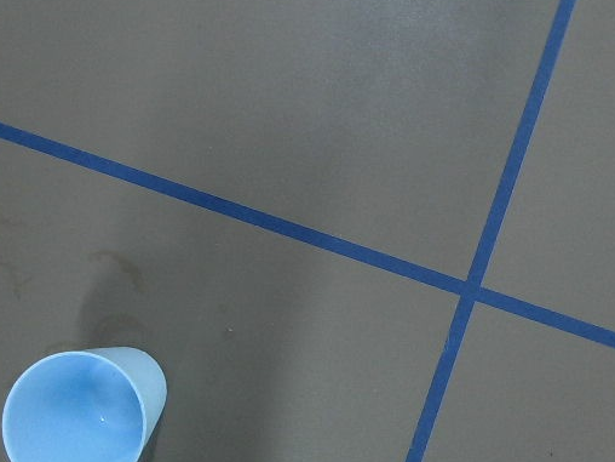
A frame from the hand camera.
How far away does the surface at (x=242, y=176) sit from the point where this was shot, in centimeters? About 37.8 cm.
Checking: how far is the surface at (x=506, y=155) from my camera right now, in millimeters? About 377 mm.
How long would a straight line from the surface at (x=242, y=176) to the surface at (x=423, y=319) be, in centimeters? About 15.4 cm.
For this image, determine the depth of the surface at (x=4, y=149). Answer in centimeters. About 37.9 cm.
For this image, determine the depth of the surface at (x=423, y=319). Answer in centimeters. About 37.3 cm.
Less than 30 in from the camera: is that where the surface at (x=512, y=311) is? Yes.
